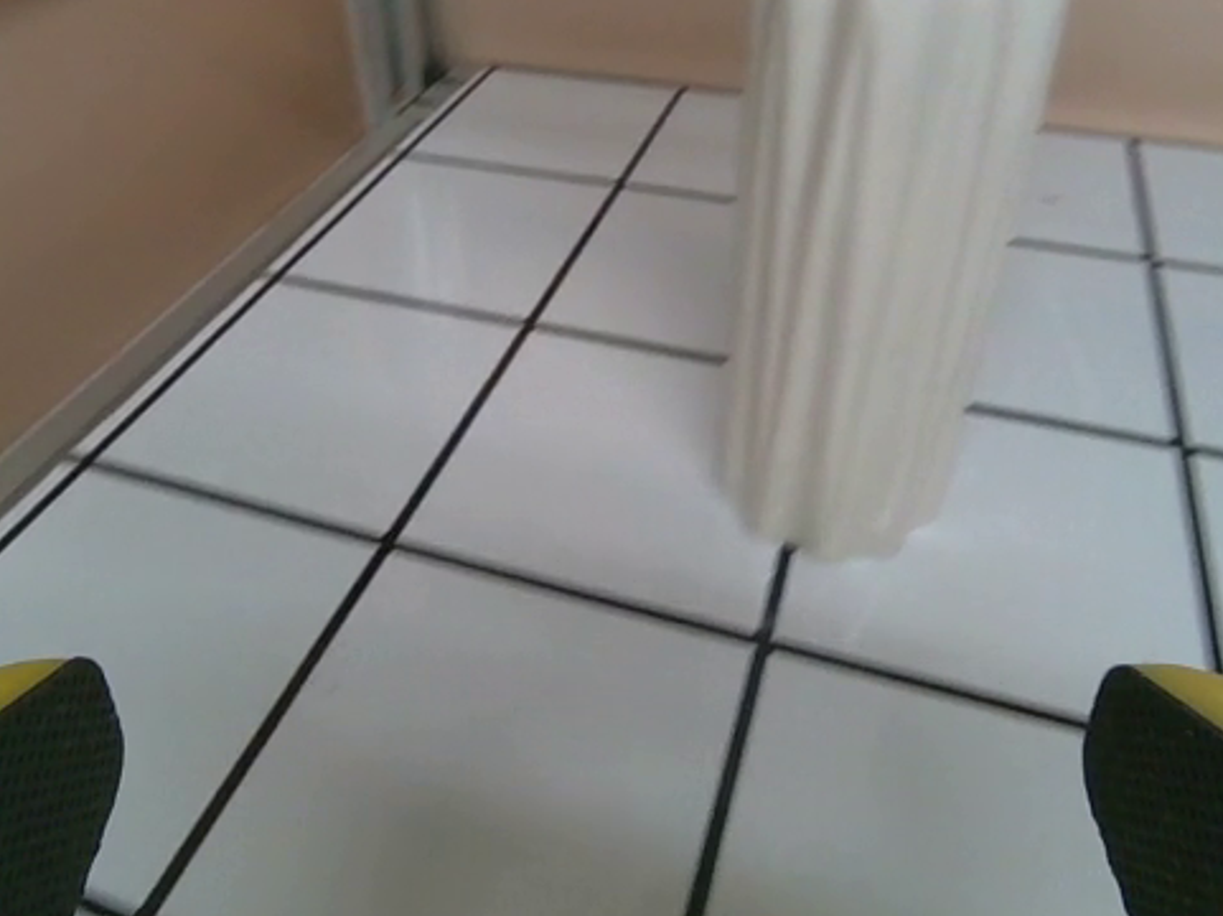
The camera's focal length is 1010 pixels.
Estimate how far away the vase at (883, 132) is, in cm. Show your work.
Actual size ≈ 5.5 cm
Edge pixels: (743, 113), (1030, 152)
Size in pixels = √((1030 − 743)² + (152 − 113)²) = 290 px
Distance = focal length × actual size / size in pixels = 1010 × 5.5 / 290 = 19.2 cm
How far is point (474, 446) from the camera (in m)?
0.292
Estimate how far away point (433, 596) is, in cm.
24.9
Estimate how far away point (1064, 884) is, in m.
0.190
